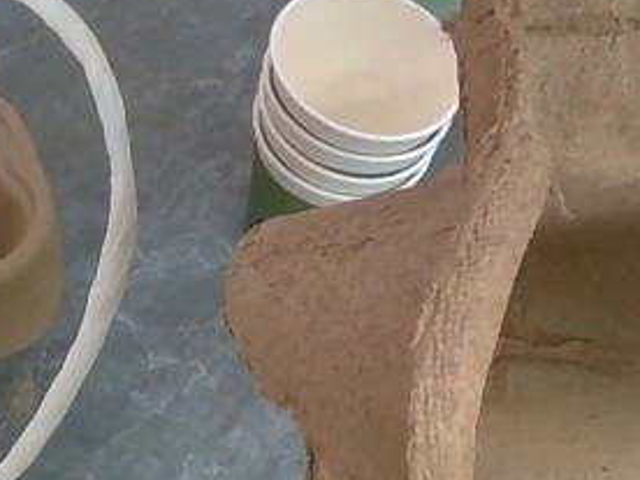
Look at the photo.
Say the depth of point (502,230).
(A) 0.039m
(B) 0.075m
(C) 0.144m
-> B
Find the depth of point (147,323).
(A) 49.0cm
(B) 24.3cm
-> A
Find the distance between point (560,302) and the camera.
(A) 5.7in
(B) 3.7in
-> A
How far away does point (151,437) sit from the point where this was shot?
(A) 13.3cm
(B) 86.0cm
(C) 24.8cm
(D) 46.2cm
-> D
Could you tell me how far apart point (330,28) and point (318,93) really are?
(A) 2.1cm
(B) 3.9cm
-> B
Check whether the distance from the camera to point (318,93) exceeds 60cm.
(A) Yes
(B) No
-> B
